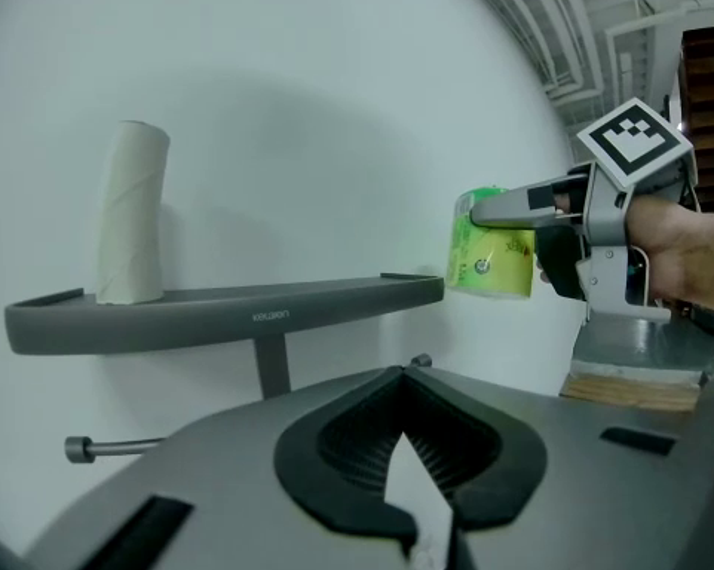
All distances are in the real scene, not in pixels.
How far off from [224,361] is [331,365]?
0.339 feet

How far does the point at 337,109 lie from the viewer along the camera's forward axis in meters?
0.21

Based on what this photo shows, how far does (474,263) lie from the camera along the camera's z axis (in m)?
0.18

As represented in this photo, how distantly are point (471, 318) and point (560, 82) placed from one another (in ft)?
7.75

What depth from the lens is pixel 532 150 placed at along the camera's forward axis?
589 millimetres

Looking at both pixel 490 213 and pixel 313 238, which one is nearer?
pixel 490 213

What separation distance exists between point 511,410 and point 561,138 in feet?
7.42

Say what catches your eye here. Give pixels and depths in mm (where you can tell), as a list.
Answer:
- bare metal rod (119, 444)
- empty cardboard tube (131, 213)
- dark grey holder shelf (223, 308): 100 mm

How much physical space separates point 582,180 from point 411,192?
0.20 m

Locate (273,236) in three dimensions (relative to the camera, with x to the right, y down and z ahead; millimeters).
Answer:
(-76, -42, 199)

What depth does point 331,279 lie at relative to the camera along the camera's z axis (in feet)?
0.75

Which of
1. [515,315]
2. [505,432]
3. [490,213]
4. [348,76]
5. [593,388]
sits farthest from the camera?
[593,388]

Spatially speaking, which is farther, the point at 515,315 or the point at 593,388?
the point at 593,388

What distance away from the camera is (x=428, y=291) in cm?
16.9

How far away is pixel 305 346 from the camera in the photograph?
22.0 cm

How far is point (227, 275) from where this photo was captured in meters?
0.18

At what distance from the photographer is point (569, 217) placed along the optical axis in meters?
0.12

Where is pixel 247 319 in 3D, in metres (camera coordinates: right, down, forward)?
(-0.052, 0.017, 0.105)
